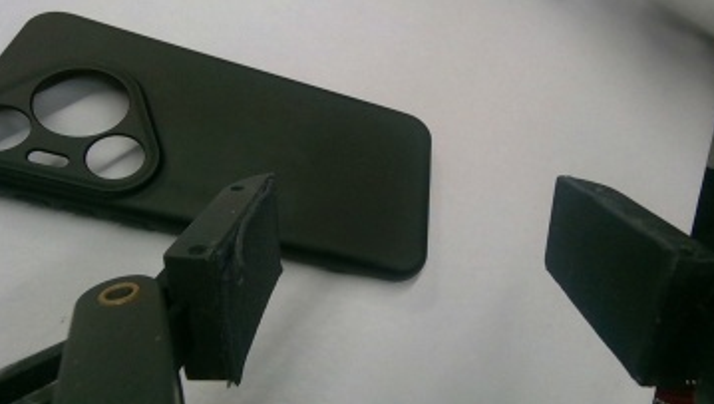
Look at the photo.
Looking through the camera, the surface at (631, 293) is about 7.8 cm away.
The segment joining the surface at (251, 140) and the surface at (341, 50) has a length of 7.9 cm.
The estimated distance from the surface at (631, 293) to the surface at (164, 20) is 20.3 cm.
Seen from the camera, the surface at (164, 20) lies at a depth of 19.2 cm.
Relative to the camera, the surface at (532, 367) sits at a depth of 16.3 cm.
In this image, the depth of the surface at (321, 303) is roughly 15.2 cm.
